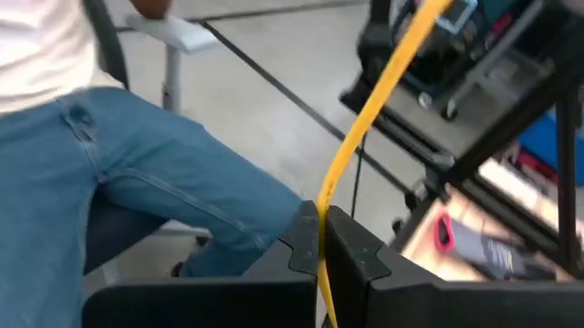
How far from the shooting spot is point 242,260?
605 millimetres

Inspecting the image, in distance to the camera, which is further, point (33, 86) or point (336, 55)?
point (336, 55)

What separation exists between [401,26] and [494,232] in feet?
7.038

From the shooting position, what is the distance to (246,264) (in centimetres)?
61.1

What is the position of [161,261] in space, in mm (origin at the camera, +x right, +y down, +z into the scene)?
(-461, 332, 1023)

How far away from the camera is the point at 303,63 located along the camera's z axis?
2.254 metres

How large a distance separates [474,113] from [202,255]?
2.569 metres

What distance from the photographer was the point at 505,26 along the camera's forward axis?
1928mm

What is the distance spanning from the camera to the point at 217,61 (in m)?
1.952

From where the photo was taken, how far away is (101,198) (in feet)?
1.916

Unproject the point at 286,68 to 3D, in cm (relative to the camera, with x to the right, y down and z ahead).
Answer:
(-4.8, -70.5, 213.8)

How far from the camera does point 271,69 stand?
207.1 cm

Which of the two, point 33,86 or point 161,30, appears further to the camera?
point 161,30

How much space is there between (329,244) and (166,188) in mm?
527

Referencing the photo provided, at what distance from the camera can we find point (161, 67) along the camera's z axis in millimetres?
1745

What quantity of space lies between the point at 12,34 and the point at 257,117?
123.8 cm

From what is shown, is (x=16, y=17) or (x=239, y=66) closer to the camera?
(x=16, y=17)
